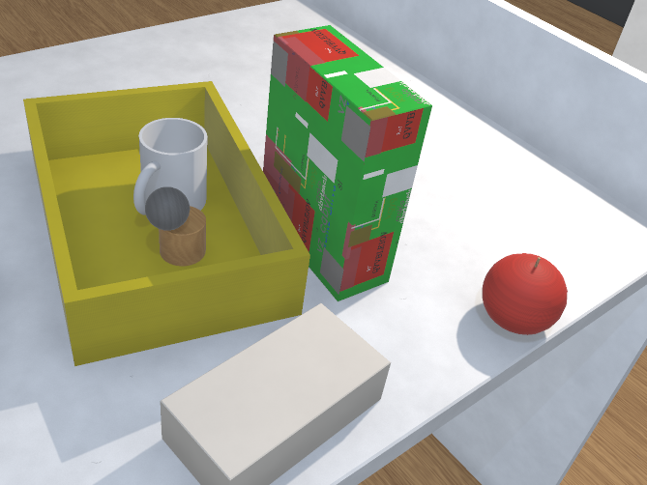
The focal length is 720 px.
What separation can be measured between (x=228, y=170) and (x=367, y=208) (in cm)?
21.3

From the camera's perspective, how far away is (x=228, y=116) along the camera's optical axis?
29.90 inches

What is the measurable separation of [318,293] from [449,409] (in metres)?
0.163

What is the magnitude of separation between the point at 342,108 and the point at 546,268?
9.31 inches

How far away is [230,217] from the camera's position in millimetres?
747

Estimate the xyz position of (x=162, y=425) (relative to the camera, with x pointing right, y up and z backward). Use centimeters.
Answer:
(-11.9, -13.6, -53.4)

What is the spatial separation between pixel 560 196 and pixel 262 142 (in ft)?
1.183

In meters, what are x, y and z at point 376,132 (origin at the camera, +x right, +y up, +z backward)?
(0.041, 0.085, -0.558)

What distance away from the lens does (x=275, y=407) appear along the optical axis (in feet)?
1.718

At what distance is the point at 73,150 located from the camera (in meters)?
0.787

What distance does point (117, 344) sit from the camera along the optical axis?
23.30 inches

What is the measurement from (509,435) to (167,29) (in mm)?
847

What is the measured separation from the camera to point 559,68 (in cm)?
88.3

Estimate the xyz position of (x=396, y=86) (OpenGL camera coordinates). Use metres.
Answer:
(0.060, 0.129, -0.590)

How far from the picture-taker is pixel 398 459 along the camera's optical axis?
1333 millimetres

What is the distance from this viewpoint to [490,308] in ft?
2.146

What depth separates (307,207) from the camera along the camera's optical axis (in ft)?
2.218

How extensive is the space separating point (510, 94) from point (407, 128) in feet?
1.425
